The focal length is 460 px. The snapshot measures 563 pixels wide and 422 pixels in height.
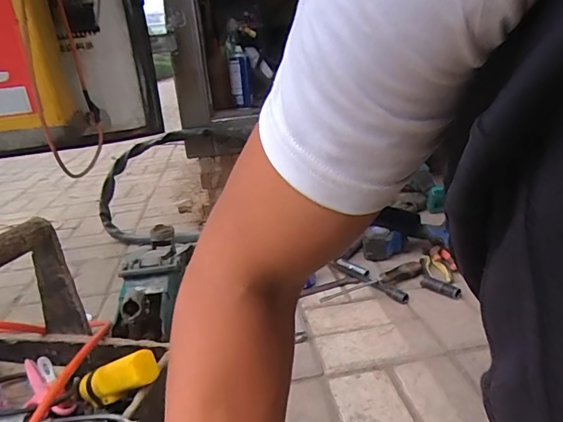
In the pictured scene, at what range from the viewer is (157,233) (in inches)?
37.36

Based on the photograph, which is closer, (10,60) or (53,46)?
(10,60)

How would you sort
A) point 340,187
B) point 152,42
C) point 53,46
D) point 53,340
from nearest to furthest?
1. point 340,187
2. point 53,340
3. point 53,46
4. point 152,42

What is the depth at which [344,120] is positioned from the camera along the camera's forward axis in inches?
8.41

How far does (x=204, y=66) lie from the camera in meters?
1.250

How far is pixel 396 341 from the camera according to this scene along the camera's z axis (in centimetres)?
73.6

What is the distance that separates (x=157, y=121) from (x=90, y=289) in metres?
0.414

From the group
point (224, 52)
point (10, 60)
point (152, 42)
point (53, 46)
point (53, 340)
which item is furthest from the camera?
point (224, 52)

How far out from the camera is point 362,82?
196 millimetres

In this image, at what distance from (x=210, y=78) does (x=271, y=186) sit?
1.118 metres

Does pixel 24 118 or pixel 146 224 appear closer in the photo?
pixel 24 118

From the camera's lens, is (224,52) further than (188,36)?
Yes

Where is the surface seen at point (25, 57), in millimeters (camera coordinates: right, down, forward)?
(-464, -278, 827)

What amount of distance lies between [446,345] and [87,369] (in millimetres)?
528

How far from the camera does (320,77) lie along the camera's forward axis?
207 mm

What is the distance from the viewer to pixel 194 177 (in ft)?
5.846

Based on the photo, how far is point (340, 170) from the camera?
0.759ft

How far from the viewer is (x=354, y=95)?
202mm

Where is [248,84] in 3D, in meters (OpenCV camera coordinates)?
(-0.097, -0.373, 1.344)

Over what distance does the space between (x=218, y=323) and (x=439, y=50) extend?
19.5 centimetres

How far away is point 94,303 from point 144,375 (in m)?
0.487

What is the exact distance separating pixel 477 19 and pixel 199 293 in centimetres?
21.3

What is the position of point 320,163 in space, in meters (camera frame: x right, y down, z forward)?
(0.020, -0.025, 0.233)
